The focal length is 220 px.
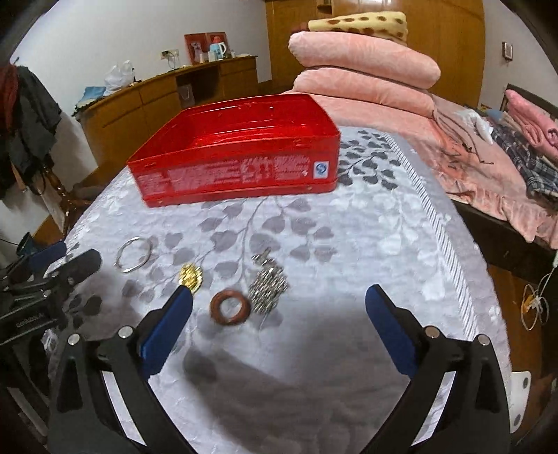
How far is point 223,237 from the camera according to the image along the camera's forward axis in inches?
7.87

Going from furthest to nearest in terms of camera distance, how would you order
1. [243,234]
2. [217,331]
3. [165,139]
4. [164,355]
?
[165,139]
[243,234]
[217,331]
[164,355]

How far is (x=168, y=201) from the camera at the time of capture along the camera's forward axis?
0.770 feet

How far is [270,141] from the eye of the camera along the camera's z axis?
0.624 feet

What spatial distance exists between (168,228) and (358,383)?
0.741 feet

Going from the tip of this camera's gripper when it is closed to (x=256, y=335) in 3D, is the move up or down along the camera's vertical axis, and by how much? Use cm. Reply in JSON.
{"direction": "down", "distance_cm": 3.6}

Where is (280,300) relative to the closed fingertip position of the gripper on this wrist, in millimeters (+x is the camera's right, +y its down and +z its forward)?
(-1, 16, 23)

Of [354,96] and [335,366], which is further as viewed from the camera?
[354,96]

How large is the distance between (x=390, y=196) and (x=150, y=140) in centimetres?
32.6

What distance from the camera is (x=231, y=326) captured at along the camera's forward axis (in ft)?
0.46

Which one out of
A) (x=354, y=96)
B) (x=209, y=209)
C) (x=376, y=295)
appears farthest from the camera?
(x=354, y=96)

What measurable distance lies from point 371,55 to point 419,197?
736mm

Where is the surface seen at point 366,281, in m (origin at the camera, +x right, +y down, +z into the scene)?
(0.068, 0.041, 0.157)

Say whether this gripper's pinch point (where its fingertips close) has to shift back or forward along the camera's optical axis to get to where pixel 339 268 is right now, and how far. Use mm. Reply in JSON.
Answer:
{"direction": "forward", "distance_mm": 39}

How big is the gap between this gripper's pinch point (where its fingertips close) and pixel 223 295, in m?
0.05

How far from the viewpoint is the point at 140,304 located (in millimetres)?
150

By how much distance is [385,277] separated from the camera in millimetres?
158

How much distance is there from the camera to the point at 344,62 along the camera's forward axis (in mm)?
642

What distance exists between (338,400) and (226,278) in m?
0.12

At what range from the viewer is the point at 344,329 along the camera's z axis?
0.436ft

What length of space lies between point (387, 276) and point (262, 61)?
3.99m

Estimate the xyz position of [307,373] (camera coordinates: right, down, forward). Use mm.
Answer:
(17, 92, 114)

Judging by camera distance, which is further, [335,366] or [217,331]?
[217,331]

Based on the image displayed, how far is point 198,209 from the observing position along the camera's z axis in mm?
230

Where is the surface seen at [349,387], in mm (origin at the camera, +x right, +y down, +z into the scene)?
(44, 100, 103)

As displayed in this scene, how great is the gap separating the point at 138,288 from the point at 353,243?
0.20 meters

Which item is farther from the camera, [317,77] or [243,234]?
[317,77]
